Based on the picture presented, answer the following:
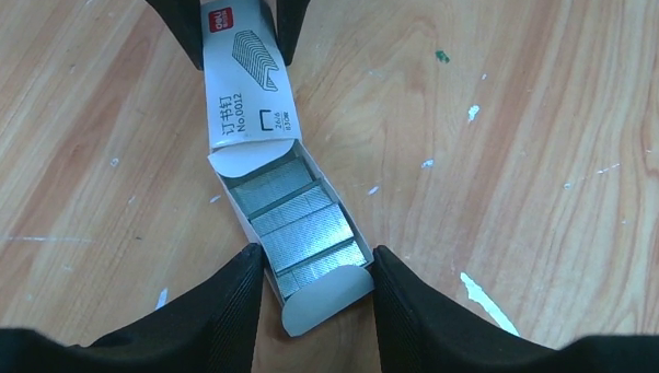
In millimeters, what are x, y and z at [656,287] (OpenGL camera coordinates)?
(103, -32, -149)

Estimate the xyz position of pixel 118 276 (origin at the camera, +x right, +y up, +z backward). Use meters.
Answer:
(-0.070, -0.030, -0.154)

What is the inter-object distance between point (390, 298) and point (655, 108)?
0.132 meters

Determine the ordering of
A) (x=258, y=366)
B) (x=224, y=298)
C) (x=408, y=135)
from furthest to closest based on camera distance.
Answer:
(x=408, y=135)
(x=258, y=366)
(x=224, y=298)

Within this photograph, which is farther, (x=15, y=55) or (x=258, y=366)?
(x=15, y=55)

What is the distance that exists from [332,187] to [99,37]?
0.117 metres

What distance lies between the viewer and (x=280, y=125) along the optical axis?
0.484 feet

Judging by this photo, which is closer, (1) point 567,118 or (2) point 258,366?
(2) point 258,366

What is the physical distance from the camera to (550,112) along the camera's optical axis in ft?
0.560

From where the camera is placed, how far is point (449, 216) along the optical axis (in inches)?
6.25

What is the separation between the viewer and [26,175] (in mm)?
167

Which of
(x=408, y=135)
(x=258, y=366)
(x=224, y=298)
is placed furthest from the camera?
(x=408, y=135)

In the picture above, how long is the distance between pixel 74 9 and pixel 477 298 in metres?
0.190

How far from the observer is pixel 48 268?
15.6cm

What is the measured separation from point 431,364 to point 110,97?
159 millimetres

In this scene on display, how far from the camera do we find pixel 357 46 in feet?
0.596

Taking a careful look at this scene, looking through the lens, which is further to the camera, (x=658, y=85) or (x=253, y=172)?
(x=658, y=85)

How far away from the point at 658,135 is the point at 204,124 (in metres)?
0.161

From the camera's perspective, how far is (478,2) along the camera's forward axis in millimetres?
187

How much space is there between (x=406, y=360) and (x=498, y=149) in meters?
0.104

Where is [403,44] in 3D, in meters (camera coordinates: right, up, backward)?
(0.028, 0.054, -0.181)

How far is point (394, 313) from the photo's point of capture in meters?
0.097

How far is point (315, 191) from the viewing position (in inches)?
5.86
